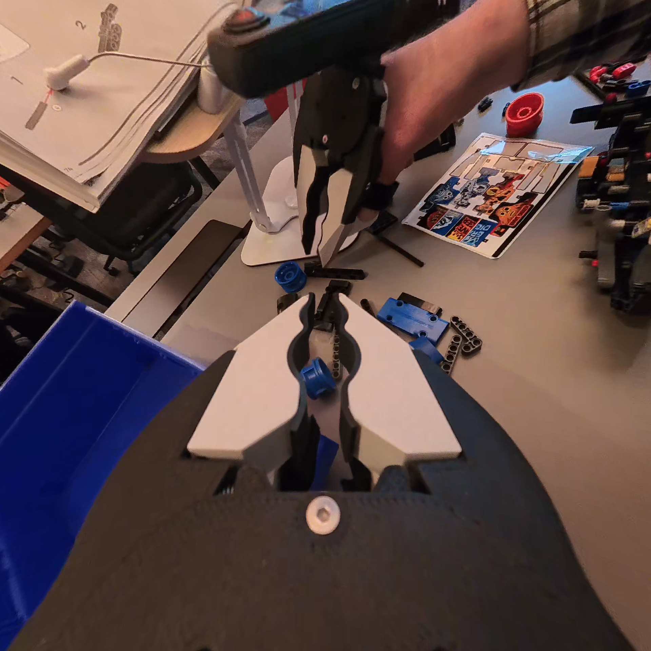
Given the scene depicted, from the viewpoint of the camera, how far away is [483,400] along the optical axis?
190 millimetres

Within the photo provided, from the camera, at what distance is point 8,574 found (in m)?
0.209

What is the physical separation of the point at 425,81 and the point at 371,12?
5.8 cm

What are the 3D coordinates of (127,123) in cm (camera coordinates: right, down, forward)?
(-12.1, -12.4, 16.7)

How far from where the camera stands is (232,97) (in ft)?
0.674

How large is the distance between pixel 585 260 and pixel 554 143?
14.2 cm

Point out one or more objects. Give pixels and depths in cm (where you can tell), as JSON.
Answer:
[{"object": "partly built black model", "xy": [620, 211], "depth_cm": 16.7}, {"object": "grey table", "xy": [493, 387], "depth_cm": 19.1}, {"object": "sticker sheet", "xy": [493, 197], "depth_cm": 26.5}, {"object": "blue bin", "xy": [70, 405], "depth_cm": 29.0}, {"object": "black beam", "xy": [336, 355]}, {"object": "red wheel", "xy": [525, 114], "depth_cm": 28.3}]

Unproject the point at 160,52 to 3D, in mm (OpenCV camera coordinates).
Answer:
(-104, -173, 173)

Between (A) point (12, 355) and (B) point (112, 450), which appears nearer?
(B) point (112, 450)

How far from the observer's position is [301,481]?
195 millimetres

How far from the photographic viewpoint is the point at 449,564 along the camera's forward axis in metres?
0.043

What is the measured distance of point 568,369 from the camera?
18.0 cm

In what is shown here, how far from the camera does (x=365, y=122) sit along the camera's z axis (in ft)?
0.603

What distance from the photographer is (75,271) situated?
97.66 inches

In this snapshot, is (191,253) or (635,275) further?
(191,253)

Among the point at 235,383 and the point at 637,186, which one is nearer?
the point at 235,383

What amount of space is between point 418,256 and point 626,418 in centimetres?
18.3

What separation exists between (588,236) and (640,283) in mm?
80
